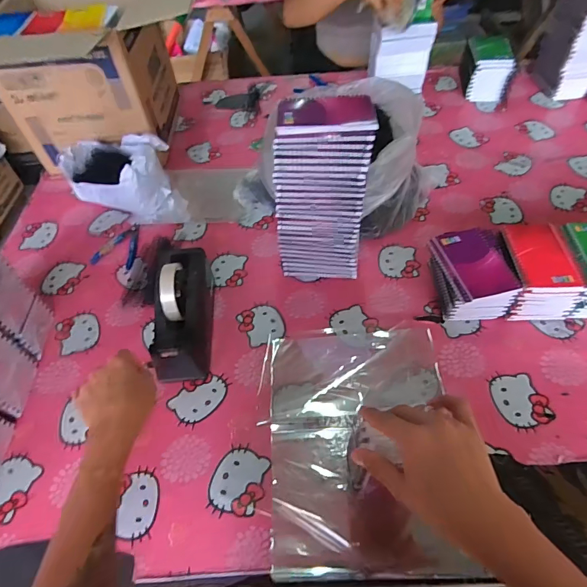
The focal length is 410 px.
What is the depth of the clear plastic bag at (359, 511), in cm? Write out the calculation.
Edge pixels: (381, 330), (380, 579)
True size ≈ 35.1 cm
Size in pixels = sqrt((381 - 380)^2 + (579 - 330)^2) = 249 px
Depth = focal length * true size / size in pixels = 410 * 35.1 / 249 = 57.8 cm
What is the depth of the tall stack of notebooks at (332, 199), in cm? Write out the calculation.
Edge pixels: (325, 97), (325, 278)
True size ≈ 29.3 cm
Size in pixels = 278 - 97 = 181 px
Depth = focal length * true size / size in pixels = 410 * 29.3 / 181 = 66.4 cm
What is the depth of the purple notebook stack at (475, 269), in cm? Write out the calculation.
Edge pixels: (434, 284), (522, 284)
True size ≈ 14.2 cm
Size in pixels = 522 - 434 = 88 px
Depth = focal length * true size / size in pixels = 410 * 14.2 / 88 = 66.2 cm
